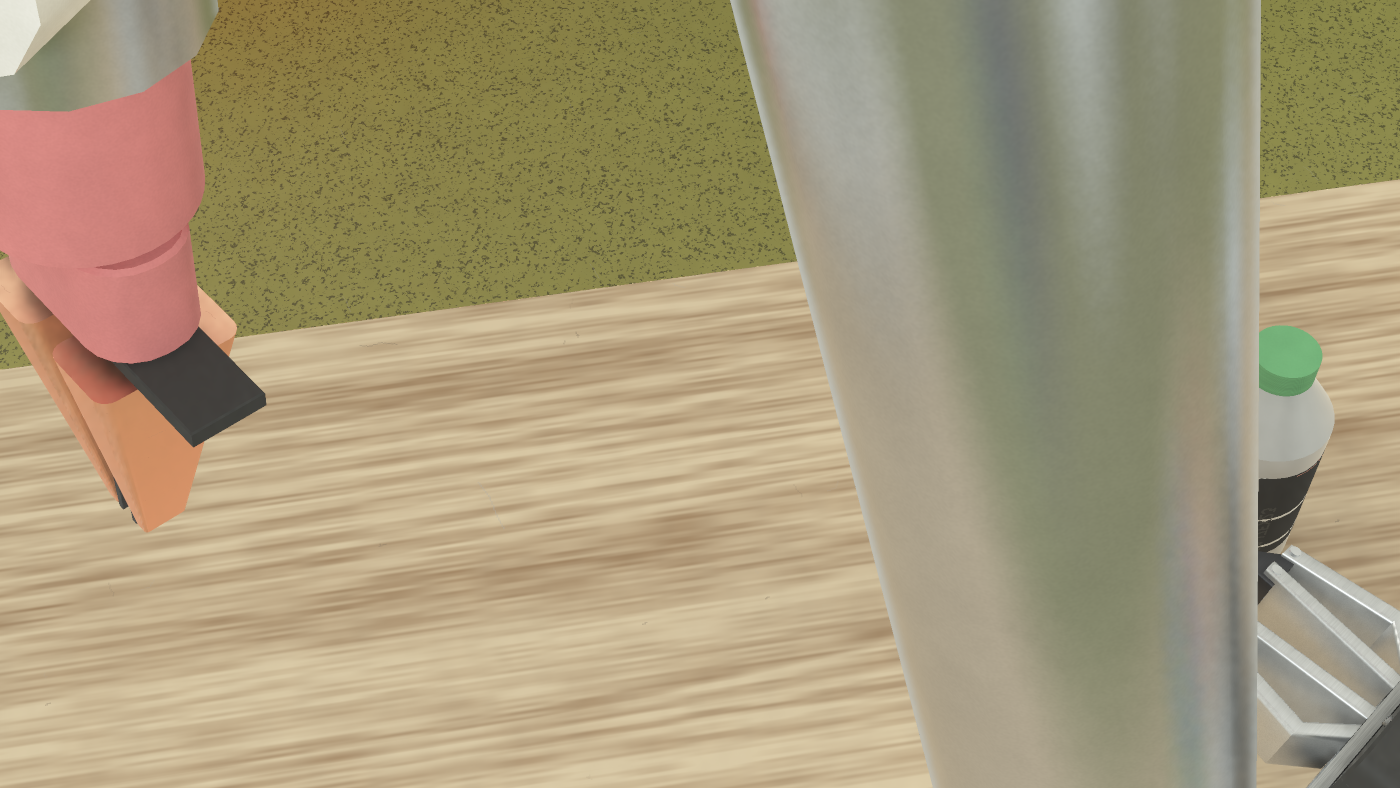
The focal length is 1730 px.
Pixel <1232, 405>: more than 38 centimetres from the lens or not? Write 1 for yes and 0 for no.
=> 0
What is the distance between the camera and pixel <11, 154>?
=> 40.1 centimetres
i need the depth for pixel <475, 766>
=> 80.1 centimetres
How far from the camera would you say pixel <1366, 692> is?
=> 66.2 centimetres
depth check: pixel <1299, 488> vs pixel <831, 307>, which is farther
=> Pixel <1299, 488>
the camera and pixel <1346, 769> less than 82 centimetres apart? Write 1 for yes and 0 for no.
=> 1
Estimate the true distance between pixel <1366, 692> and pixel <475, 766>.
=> 38.9 centimetres
